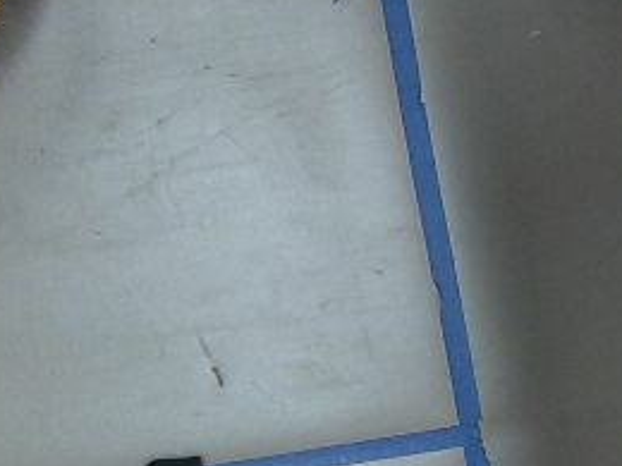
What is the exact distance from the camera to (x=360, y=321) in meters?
0.470

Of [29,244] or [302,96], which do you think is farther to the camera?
[29,244]

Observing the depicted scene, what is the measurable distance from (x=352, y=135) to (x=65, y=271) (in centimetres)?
13.3

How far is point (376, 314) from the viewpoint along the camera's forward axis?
0.468 metres

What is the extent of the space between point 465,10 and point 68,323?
0.691 ft

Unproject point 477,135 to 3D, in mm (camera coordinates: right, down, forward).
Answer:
(66, -39, 438)

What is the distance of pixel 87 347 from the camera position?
1.605 ft

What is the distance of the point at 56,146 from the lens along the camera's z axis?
462 millimetres

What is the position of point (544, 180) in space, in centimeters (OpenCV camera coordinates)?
(9.3, -2.1, 44.1)

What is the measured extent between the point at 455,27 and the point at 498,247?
0.092 metres

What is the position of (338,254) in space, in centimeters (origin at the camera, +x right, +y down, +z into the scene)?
(1.2, 0.9, 46.2)

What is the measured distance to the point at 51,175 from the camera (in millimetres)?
466

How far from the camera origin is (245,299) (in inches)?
18.64

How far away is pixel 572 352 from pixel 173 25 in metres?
0.210

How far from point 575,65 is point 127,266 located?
0.200m

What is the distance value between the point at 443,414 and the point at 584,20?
0.580 ft

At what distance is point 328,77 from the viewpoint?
1.438 ft

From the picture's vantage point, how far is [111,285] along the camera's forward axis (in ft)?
1.571

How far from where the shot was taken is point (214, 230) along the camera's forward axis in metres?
0.465
